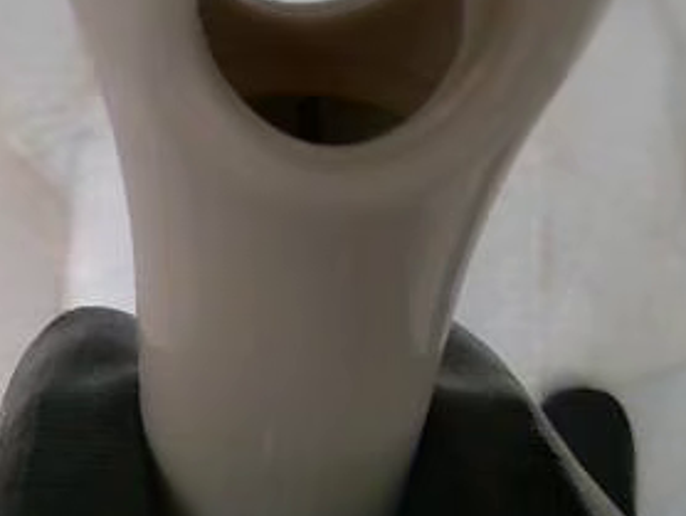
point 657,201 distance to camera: 70.6 cm
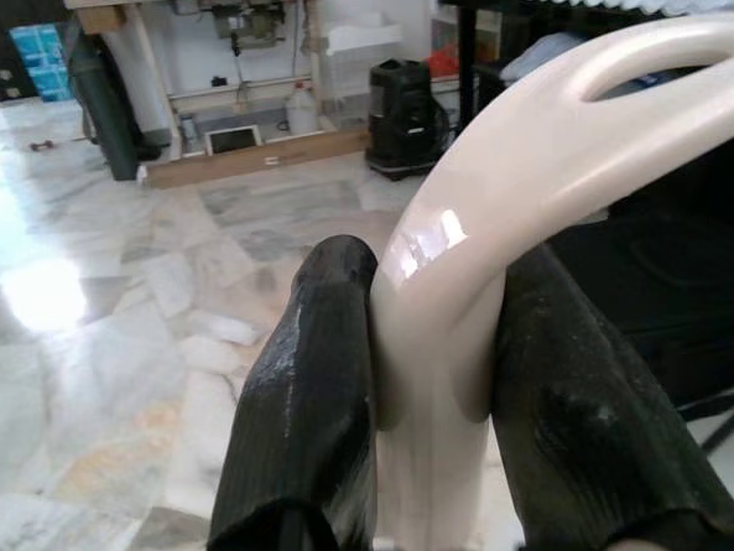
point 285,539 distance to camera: 8.2 cm
